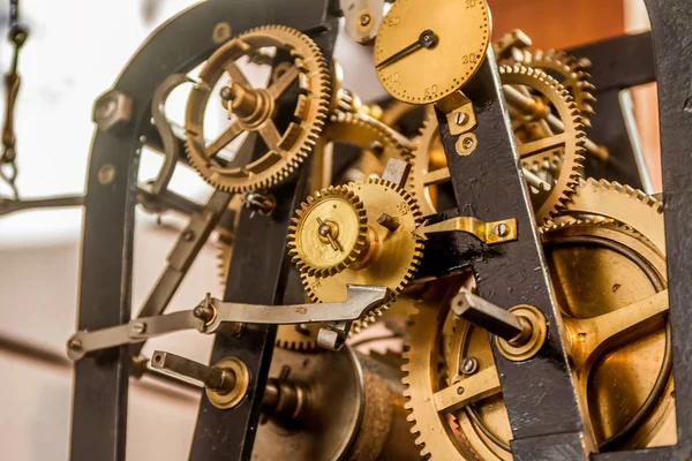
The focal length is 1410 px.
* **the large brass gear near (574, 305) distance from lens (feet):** 4
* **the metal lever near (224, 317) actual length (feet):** 1
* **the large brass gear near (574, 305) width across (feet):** 1
